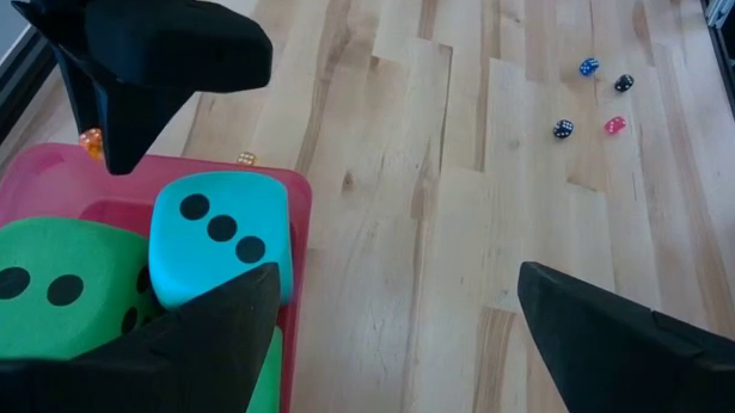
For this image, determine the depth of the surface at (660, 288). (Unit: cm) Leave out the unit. 35.8
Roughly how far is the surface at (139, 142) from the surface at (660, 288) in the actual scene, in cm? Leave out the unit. 44.0
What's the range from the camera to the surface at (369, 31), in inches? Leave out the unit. 16.7
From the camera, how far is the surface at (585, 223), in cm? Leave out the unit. 37.2
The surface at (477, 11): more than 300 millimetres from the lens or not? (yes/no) Yes.
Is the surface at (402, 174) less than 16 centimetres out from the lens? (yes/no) No.
